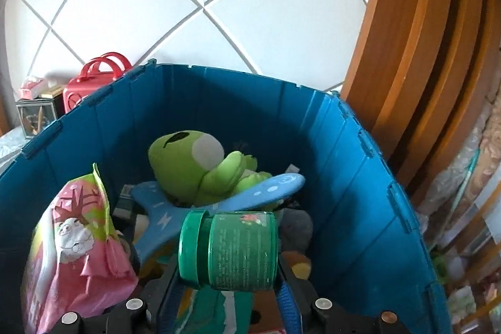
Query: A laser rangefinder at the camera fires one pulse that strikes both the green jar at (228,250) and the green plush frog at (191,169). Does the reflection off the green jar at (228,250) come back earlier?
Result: yes
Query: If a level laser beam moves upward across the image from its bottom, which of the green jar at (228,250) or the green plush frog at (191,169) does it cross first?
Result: the green jar
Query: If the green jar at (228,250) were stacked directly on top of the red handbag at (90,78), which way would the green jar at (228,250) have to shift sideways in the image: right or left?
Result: left
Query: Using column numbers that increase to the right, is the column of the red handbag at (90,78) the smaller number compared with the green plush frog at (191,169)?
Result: yes
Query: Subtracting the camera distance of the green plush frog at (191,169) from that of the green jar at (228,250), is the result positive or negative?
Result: negative
